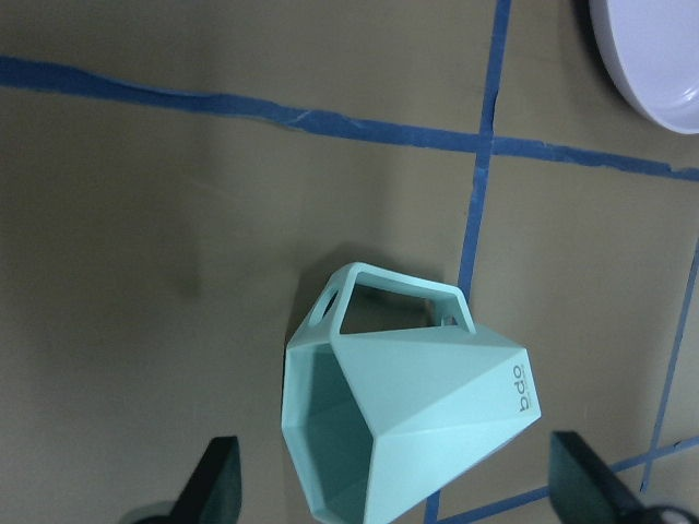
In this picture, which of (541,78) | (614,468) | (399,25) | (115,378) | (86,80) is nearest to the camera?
(86,80)

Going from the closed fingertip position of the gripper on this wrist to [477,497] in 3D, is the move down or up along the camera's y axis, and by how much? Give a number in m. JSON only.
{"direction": "down", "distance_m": 0.097}

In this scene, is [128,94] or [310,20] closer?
[128,94]

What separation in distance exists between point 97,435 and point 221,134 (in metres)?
0.13

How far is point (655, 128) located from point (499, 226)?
0.15 meters

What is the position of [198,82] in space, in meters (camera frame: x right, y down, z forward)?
(-0.060, -0.071, 0.198)

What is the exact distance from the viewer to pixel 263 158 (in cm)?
21.7

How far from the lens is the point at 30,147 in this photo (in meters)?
0.17

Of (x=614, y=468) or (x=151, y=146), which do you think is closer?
(x=151, y=146)

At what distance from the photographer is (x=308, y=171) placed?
22.8 cm

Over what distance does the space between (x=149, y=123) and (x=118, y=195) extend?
0.03 meters

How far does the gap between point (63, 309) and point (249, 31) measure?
130 mm

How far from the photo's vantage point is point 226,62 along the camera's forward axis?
0.661ft

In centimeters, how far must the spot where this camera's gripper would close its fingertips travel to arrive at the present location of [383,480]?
3.5

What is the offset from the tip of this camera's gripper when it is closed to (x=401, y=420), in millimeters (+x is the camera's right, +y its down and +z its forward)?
(6, 1, 29)

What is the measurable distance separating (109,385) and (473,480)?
0.769ft

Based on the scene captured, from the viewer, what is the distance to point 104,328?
20.0cm

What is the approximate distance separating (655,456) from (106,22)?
0.51 metres

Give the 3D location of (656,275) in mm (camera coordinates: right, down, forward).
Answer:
(230, 9, 383)

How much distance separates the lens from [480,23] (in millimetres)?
256

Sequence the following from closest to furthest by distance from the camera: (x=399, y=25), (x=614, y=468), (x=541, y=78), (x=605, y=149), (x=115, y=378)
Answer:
(x=115, y=378) → (x=399, y=25) → (x=541, y=78) → (x=605, y=149) → (x=614, y=468)

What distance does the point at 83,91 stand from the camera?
18.0 cm

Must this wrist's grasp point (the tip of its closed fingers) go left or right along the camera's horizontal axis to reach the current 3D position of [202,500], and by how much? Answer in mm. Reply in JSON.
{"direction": "left", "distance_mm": 46}

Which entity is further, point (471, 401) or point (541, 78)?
point (541, 78)

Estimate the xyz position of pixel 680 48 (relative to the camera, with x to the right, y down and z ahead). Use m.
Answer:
(0.214, -0.141, 0.328)

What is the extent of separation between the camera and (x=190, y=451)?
0.23 meters

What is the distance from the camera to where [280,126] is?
0.22m
